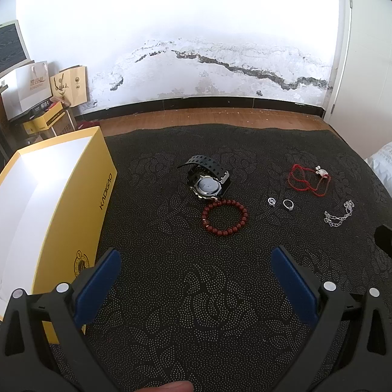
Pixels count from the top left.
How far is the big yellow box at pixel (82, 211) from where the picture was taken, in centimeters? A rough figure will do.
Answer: 21 cm
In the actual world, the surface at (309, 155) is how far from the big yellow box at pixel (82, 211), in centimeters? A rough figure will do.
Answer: 46 cm
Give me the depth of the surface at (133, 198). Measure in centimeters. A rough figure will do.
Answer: 30 cm
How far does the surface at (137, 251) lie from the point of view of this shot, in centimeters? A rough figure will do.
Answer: 24 cm
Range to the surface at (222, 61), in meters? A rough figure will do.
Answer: 1.18 m
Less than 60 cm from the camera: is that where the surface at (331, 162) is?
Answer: yes
